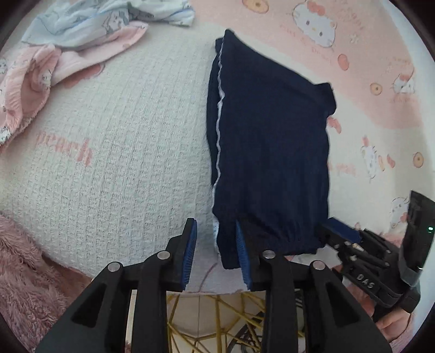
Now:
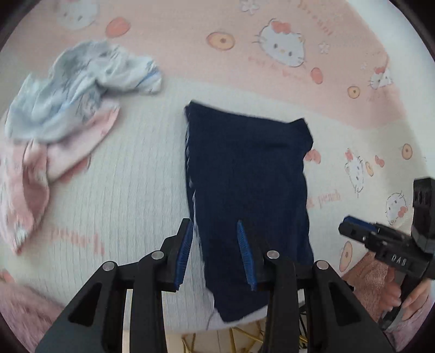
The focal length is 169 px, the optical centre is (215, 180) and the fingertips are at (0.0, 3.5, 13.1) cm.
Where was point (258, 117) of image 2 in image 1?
[287, 68]
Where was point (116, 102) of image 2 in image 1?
[145, 24]
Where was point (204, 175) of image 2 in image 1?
[228, 104]
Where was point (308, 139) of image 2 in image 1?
[332, 104]
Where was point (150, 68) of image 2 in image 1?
[185, 5]
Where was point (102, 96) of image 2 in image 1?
[131, 20]
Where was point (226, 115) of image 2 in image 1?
[258, 55]
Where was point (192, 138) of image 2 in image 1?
[222, 64]
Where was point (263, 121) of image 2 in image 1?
[292, 73]
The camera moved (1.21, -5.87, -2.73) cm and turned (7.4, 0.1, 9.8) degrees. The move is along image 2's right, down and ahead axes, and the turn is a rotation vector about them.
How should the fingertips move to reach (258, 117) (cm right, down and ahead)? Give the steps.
Match in image 1: (287, 68)
Lens distortion: too large to triangulate
Depth by eye ≈ 24.5 cm
Right of the camera ≈ 6.7 cm
Down from the camera ≈ -9.7 cm
Offset = (right, down, depth) - fingertips = (6.7, -9.7, 24.5) - (0.0, 3.5, 13.1) = (6.7, -13.2, 11.4) cm
Between the fingers? no
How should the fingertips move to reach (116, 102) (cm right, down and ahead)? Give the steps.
Match in image 1: (145, 24)
Lens distortion: too large to triangulate
Depth by eye ≈ 18.8 cm
Right of the camera ≈ -13.7 cm
Down from the camera ≈ -10.8 cm
Offset = (right, down, depth) - fingertips = (-13.7, -10.8, 18.8) - (0.0, 3.5, 13.1) = (-13.7, -14.3, 5.7) cm
Between the fingers? no
